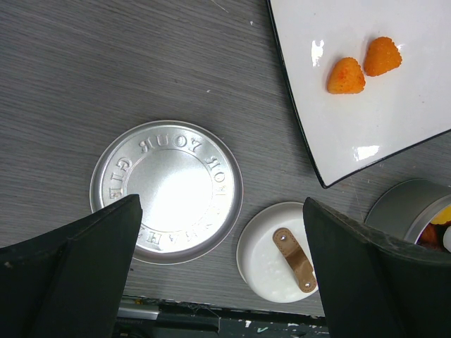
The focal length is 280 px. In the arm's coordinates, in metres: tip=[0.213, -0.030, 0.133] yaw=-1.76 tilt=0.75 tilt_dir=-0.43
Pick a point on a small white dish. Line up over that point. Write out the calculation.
Small white dish: pixel (263, 267)
Where the gripper would land: (195, 168)
Gap right in the image ≈ 0.066 m
Gap up in the image ≈ -0.099 m
Image right, in the arm's axes = (cos(yaw), sin(yaw)) = (cos(-1.76), sin(-1.76)) = (-0.188, -0.982)
Image up, in the arm's axes = (-sin(yaw), cos(yaw)) = (0.982, -0.188)
Move = gap right · image right + gap up · image up = 0.066 · (-0.188, -0.982) + (-0.099) · (0.982, -0.188) = (-0.110, -0.046) m
Target = tip + move = (0.213, -0.030) + (-0.110, -0.046) = (0.103, -0.076) m
Distance to move = √((-0.110)² + (-0.046)²) = 0.119 m
Lined up before the move (within 0.02 m)? 0.119 ≥ 0.02, so no
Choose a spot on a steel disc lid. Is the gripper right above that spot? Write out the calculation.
Steel disc lid: pixel (184, 172)
Where the gripper would land: (195, 168)
Gap right in the image ≈ -0.010 m
Gap up in the image ≈ -0.005 m
Image right, in the arm's axes = (cos(yaw), sin(yaw)) = (cos(-1.76), sin(-1.76)) = (-0.188, -0.982)
Image up, in the arm's axes = (-sin(yaw), cos(yaw)) = (0.982, -0.188)
Move = gap right · image right + gap up · image up = -0.010 · (-0.188, -0.982) + (-0.005) · (0.982, -0.188) = (-0.003, 0.011) m
Target = tip + move = (0.213, -0.030) + (-0.003, 0.011) = (0.210, -0.019) m
Distance to move = √((-0.003)² + 0.011²) = 0.011 m
Lined up (within 0.02 m)? 0.011 < 0.02, so yes
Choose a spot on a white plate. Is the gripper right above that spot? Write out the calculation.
White plate: pixel (351, 132)
Where the gripper would land: (195, 168)
Gap right in the image ≈ 0.156 m
Gap up in the image ≈ 0.036 m
Image right, in the arm's axes = (cos(yaw), sin(yaw)) = (cos(-1.76), sin(-1.76)) = (-0.188, -0.982)
Image up, in the arm's axes = (-sin(yaw), cos(yaw)) = (0.982, -0.188)
Move = gap right · image right + gap up · image up = 0.156 · (-0.188, -0.982) + 0.036 · (0.982, -0.188) = (0.006, -0.160) m
Target = tip + move = (0.213, -0.030) + (0.006, -0.160) = (0.219, -0.190) m
Distance to move = √(0.006² + (-0.160)²) = 0.160 m
Lined up (within 0.02 m)? 0.160 ≥ 0.02, so no
